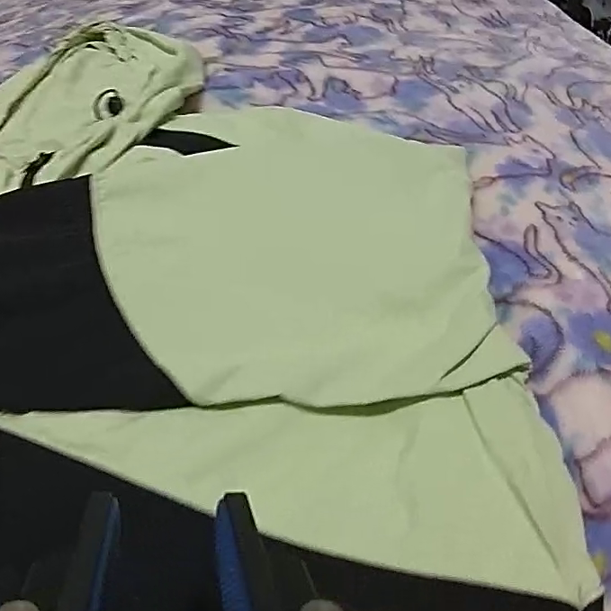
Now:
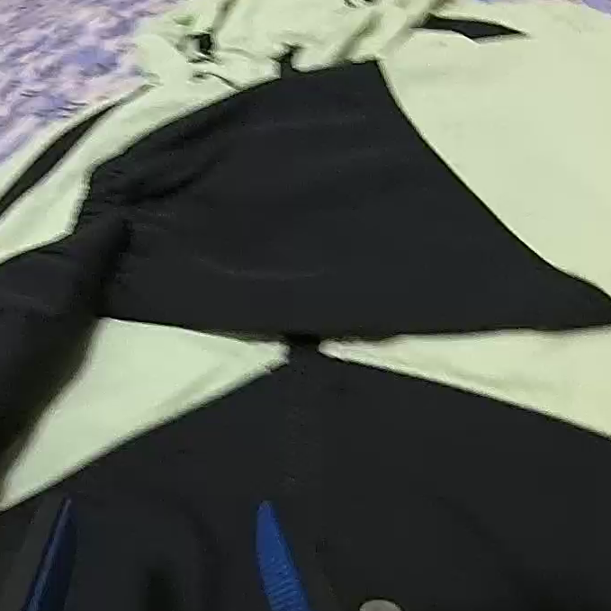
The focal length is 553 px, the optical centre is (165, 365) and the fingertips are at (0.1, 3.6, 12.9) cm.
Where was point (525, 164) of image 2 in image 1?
[170, 274]
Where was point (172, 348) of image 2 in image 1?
out of view
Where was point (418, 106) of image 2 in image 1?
[104, 222]
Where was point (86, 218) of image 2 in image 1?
out of view
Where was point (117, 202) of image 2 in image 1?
out of view
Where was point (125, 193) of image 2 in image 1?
out of view
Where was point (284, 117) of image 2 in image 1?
[10, 229]
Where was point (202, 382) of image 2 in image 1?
out of view
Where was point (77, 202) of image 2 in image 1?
out of view
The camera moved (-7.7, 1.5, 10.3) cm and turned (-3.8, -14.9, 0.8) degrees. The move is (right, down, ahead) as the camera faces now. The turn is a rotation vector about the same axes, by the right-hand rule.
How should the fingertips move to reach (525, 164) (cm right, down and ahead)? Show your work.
Same point in image 1: (170, 274)
Lens distortion: too large to triangulate
Depth ≈ 19.4 cm
Right of the camera ≈ 15.8 cm
Down from the camera ≈ -8.9 cm
From the fingertips = (right, down, depth) − fingertips = (15.8, -8.9, 19.4) − (0.1, 3.6, 12.9) = (15.7, -12.5, 6.5) cm
Between the fingers? no
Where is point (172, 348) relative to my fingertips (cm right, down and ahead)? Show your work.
Same point in image 1: out of view, so can't triangulate
Depth ≈ 22.1 cm
Right of the camera = (x − centre x) × depth / focal length = (172 − 165) × 22.1 / 553 = 0.3 cm
Down from the camera = (y − centre y) × depth / focal length = (348 − 365) × 22.1 / 553 = -0.7 cm
From the fingertips = (right, down, depth) − fingertips = (0.3, -0.7, 22.1) − (0.1, 3.6, 12.9) = (0.2, -4.3, 9.2) cm
Between the fingers? no
